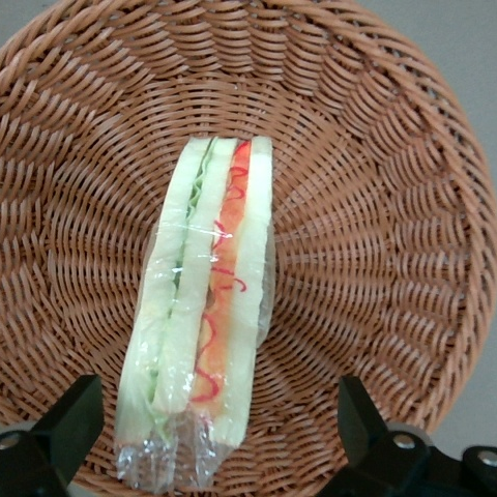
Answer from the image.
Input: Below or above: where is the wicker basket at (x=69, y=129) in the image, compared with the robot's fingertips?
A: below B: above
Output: B
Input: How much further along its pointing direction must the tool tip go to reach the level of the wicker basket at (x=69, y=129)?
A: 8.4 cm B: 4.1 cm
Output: A
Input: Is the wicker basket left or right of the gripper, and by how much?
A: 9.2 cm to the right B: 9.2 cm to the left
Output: B
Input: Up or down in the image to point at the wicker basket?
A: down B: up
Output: B
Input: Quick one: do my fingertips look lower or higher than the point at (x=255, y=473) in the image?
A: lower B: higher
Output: B
